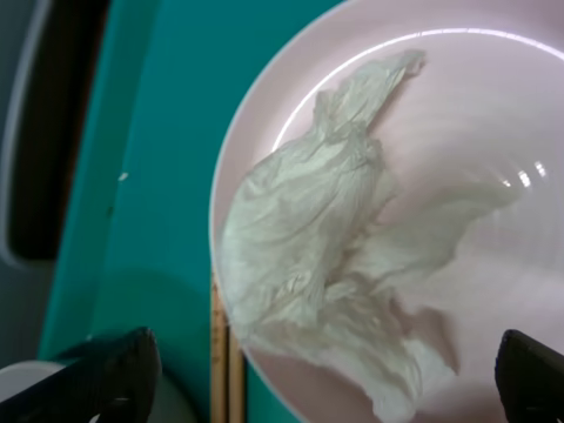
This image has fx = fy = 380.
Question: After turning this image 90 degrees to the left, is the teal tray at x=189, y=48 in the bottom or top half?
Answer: bottom

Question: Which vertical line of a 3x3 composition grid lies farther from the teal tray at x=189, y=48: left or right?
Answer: right

